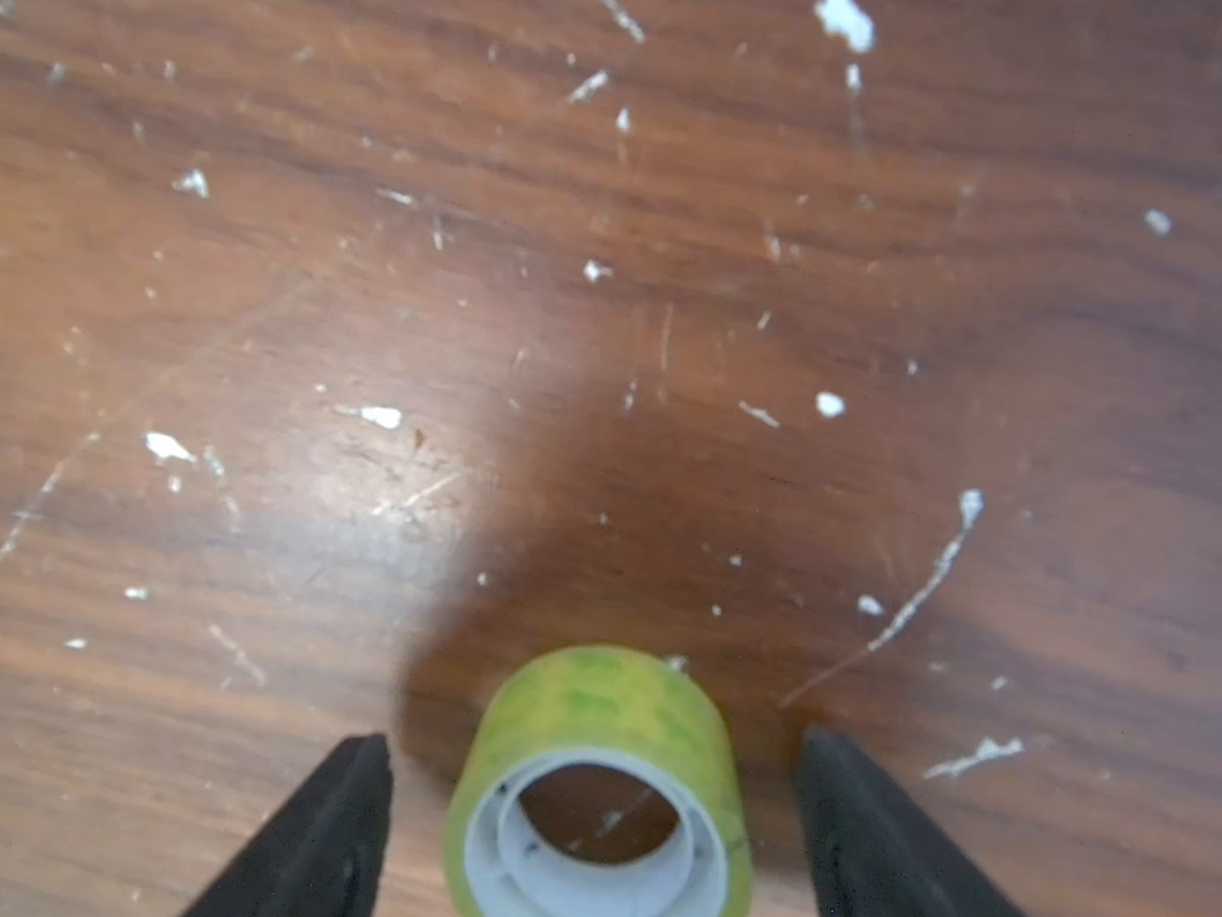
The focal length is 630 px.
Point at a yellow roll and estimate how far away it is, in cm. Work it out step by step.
Pixel: (597, 707)
Endpoints: (449, 810), (741, 810)
Apparent span = 741 − 449 = 292 px
Actual span ≈ 4.1 cm
Distance = focal length × actual span ÷ apparent span = 630 × 4.1 ÷ 292 = 8.8 cm
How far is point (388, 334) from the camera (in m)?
0.095
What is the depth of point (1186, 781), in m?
0.095
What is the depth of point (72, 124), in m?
0.095
